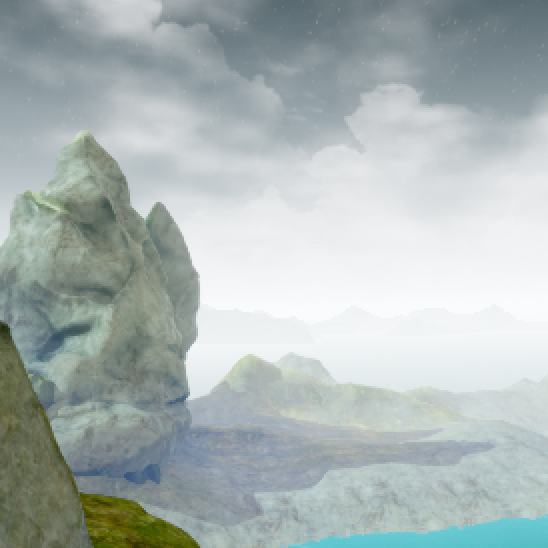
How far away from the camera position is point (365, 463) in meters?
54.5

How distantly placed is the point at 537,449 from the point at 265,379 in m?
34.8

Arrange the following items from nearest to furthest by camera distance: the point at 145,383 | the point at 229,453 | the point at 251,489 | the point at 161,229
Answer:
the point at 251,489 < the point at 145,383 < the point at 229,453 < the point at 161,229

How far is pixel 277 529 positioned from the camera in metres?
47.3

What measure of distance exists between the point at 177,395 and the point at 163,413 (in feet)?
13.5

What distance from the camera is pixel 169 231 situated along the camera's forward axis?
7223 centimetres

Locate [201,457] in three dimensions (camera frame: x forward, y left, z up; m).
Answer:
(56.14, 5.48, -15.15)

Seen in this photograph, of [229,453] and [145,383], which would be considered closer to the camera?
[145,383]

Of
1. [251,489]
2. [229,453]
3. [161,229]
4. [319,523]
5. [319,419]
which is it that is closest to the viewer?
[319,523]

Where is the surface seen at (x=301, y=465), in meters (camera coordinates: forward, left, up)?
(55.70, -2.79, -16.12)

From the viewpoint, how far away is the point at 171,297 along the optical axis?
69.5 metres

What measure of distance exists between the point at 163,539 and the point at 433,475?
4482cm

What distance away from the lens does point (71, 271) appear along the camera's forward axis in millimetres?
57564

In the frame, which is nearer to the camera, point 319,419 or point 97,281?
point 97,281

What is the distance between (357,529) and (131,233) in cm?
3413

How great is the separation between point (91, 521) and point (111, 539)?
2.46ft

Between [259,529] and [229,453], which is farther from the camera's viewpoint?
[229,453]

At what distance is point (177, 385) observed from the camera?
57.7 m

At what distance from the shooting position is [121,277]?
58382 mm

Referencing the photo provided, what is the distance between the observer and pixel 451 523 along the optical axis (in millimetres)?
47269

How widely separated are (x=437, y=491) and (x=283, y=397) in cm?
3211

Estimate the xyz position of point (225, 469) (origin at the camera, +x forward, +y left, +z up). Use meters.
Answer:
(54.08, 3.39, -15.64)

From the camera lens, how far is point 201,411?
251 ft
